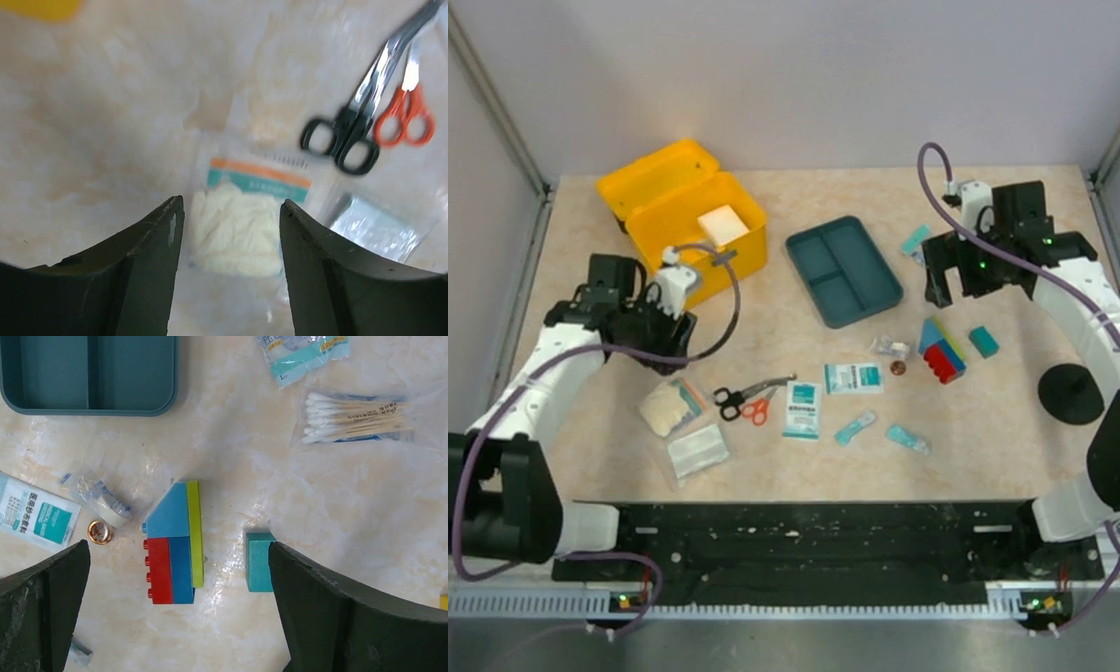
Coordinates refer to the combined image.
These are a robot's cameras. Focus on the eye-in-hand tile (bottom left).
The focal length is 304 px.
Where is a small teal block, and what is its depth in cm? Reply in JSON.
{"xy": [257, 560], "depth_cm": 27.5}
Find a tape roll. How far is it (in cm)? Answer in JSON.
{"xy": [106, 499], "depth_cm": 27.8}
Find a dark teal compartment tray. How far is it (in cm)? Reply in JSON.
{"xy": [88, 374], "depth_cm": 26.8}
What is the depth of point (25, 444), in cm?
29.8
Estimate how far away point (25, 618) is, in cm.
8.7
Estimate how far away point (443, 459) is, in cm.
27.1
